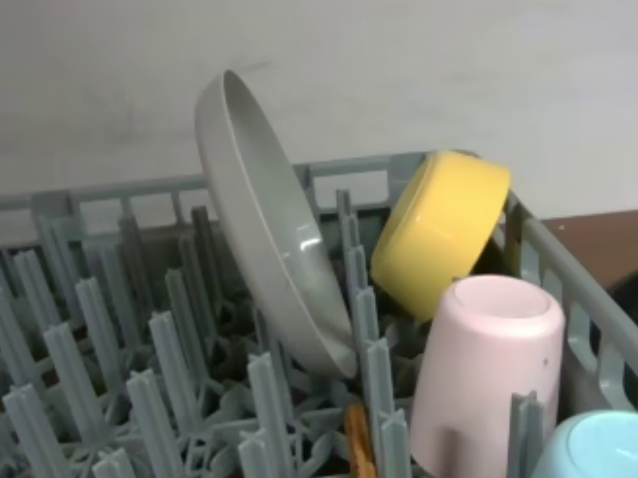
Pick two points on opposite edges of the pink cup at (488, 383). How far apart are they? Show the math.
Actual span ~ 6.2 cm
Endpoints: (423, 370), (557, 397)
Span in pixels = sqrt((557 - 423)**2 + (397 - 370)**2) = 137 px
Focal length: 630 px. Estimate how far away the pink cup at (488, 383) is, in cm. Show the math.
Depth = focal length * actual span / span in pixels = 630 * 6.2 / 137 = 28.5 cm
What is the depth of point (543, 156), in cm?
61.2
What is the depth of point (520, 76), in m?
0.57
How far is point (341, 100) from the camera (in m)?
0.56
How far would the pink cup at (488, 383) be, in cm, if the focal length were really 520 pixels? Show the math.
Depth = focal length * actual span / span in pixels = 520 * 6.2 / 137 = 23.5 cm
